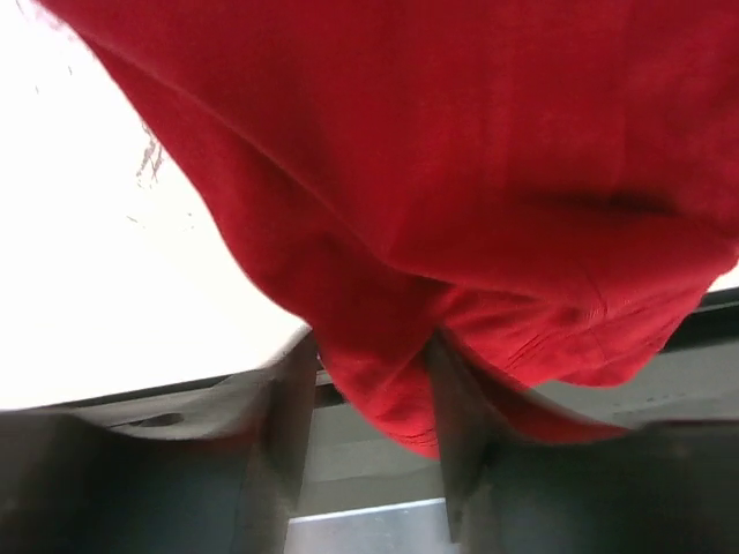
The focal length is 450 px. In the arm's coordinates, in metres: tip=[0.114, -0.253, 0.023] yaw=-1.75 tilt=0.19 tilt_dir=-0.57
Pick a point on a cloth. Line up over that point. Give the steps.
Cloth: pixel (506, 173)
Where the gripper would land: (370, 335)
Gap right in the image ≈ 0.034 m
Gap up in the image ≈ 0.058 m
Image right, in the arm's axes = (cos(yaw), sin(yaw)) = (cos(-1.75), sin(-1.75)) = (-0.178, -0.984)
Image up, in the arm's axes = (-sin(yaw), cos(yaw)) = (0.984, -0.178)
Move = gap right × image right + gap up × image up = 0.034 × (-0.178, -0.984) + 0.058 × (0.984, -0.178) = (0.051, -0.044) m
New position = tip + move = (0.114, -0.253) + (0.051, -0.044) = (0.165, -0.297) m
Distance to move = √(0.051² + (-0.044)²) = 0.067 m
Lined up before moving (within 0.02 m)? 0.067 ≥ 0.02, so no
